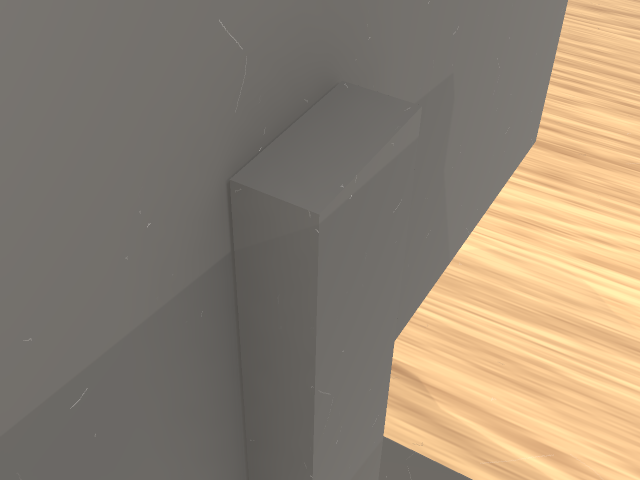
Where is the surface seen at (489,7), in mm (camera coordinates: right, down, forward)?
(69, -95, 338)

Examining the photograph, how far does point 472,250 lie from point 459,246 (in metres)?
0.167

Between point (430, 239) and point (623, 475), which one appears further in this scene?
point (623, 475)

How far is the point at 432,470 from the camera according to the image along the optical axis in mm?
452

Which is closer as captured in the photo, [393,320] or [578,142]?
[393,320]

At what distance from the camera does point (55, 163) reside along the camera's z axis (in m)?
0.146

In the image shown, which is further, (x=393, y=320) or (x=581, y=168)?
(x=581, y=168)

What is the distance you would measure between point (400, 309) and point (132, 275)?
218 mm

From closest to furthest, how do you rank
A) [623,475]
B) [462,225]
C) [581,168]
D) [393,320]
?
[393,320]
[462,225]
[623,475]
[581,168]

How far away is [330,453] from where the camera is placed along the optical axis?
26.7 centimetres

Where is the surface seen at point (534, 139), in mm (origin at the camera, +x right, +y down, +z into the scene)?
(134, -63, 517)

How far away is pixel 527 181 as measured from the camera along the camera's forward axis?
2.194ft

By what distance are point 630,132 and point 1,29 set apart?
0.683 m

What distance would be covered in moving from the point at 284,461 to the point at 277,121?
112mm

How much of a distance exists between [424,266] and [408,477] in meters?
0.129

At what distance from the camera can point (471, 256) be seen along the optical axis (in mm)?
599

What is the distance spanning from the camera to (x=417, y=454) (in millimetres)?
459

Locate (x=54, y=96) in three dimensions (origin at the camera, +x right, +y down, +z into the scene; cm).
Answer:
(-4.5, -2.4, 14.0)

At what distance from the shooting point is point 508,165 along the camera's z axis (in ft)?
1.566

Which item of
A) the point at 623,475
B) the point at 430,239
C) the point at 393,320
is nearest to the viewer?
the point at 393,320

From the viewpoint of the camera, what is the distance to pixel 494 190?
0.468 meters

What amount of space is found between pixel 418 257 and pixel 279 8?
0.201m

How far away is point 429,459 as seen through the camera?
0.457 metres
